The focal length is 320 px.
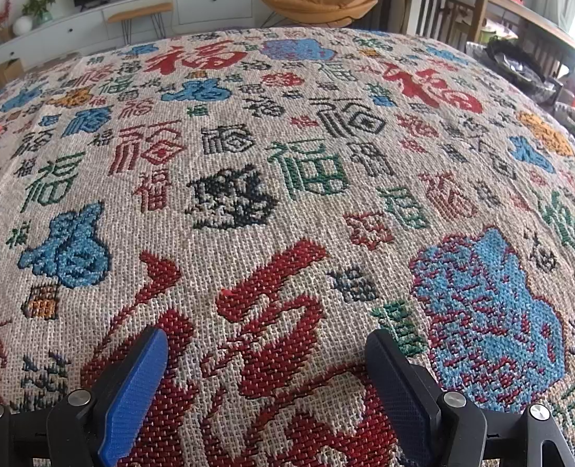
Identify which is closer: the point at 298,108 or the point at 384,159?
the point at 384,159

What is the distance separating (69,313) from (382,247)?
0.150 metres

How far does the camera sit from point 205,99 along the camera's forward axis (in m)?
0.246

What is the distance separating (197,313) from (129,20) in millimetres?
2675

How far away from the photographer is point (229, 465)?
0.087m

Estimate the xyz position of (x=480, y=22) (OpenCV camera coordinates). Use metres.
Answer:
(1.054, -1.135, 1.220)

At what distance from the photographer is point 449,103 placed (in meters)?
0.280

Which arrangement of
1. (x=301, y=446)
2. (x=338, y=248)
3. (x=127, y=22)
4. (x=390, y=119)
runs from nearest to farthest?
(x=301, y=446)
(x=338, y=248)
(x=390, y=119)
(x=127, y=22)

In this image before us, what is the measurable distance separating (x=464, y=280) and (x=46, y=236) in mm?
222

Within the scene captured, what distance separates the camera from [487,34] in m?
1.282

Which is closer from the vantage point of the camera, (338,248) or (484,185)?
(338,248)

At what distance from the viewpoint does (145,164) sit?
186 millimetres

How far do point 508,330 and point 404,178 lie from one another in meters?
0.108

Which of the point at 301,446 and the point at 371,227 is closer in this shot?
the point at 301,446

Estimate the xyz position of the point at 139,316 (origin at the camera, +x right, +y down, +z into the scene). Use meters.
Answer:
(-0.061, 0.034, 0.120)

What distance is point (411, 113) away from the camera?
0.253m

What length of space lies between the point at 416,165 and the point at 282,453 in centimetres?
18.4

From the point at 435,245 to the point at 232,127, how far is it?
15.2cm

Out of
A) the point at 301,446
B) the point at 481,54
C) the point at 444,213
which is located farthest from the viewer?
the point at 481,54

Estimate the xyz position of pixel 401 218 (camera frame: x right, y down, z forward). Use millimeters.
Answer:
(62, -9, 167)

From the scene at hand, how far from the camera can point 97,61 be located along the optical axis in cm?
34.3

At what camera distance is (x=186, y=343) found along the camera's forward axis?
0.378 feet

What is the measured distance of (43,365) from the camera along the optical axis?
0.098m
